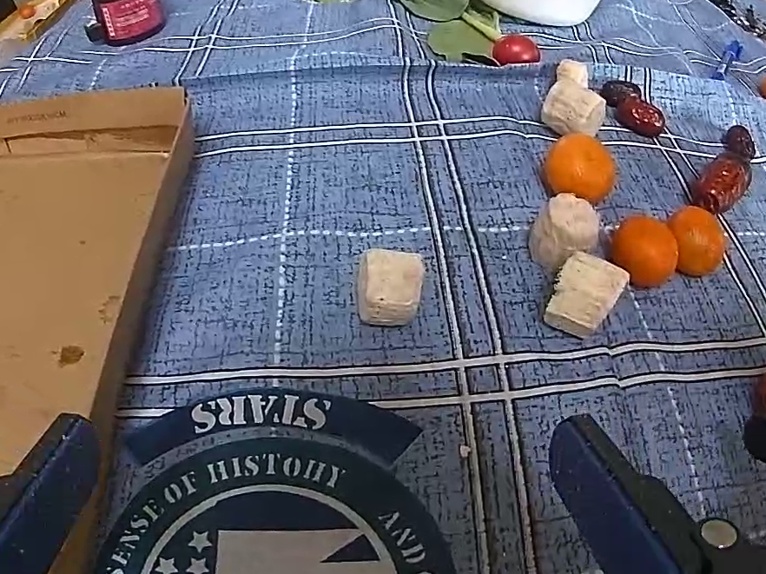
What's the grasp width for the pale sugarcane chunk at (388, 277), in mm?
Around 24mm, I'd say.
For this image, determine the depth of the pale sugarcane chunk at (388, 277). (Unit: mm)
It's about 191mm away.
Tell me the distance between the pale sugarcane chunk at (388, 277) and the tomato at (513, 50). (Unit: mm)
Roughly 211mm in a straight line.
